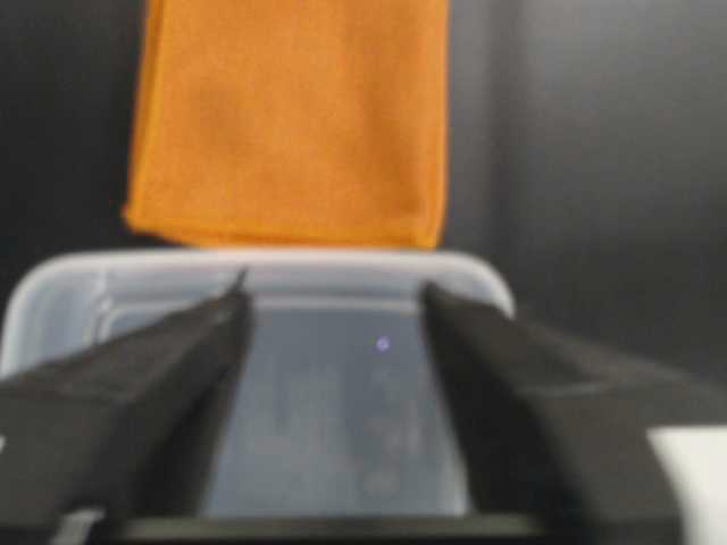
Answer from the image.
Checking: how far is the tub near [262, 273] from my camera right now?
32.1 centimetres
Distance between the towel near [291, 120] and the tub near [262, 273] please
8.7 centimetres
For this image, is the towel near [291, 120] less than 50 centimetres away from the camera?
yep
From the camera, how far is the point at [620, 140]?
37.4 centimetres
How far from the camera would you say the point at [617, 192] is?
36.9 centimetres
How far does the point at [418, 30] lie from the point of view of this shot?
37.3 centimetres
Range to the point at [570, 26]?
38.5 centimetres
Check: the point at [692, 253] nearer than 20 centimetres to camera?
nope
